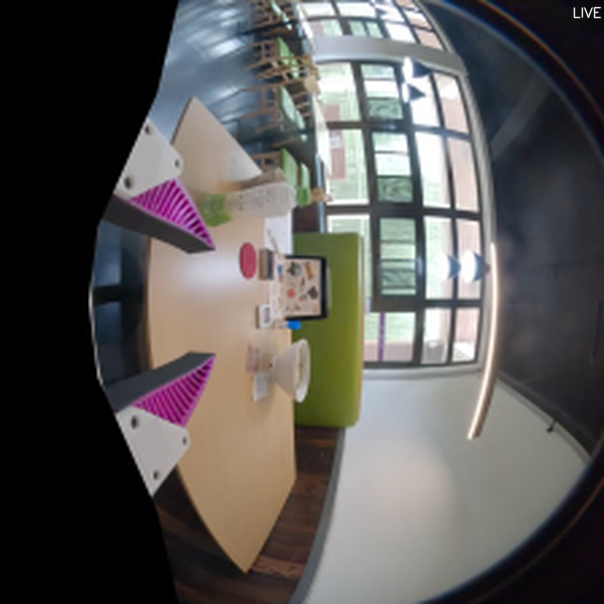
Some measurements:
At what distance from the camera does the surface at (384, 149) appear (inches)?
Roughly 111.0 inches from the viewpoint.

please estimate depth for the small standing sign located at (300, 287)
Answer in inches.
I'd say 35.1 inches.

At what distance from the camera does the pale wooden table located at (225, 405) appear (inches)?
About 17.4 inches from the camera.

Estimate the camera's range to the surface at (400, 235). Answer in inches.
Approximately 120.1 inches.

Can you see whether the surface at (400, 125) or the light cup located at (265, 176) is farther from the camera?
The surface at (400, 125) sits farther back.

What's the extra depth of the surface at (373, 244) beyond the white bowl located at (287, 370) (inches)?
My estimate is 97.9 inches.

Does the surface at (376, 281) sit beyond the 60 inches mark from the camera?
yes

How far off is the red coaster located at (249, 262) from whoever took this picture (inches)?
It's 22.6 inches away.

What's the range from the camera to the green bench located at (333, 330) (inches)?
It's roughly 56.6 inches from the lens.

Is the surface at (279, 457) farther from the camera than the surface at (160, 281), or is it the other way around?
The surface at (279, 457), I'd say.

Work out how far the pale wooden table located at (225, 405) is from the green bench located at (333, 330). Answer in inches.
Best guess: 41.5 inches.

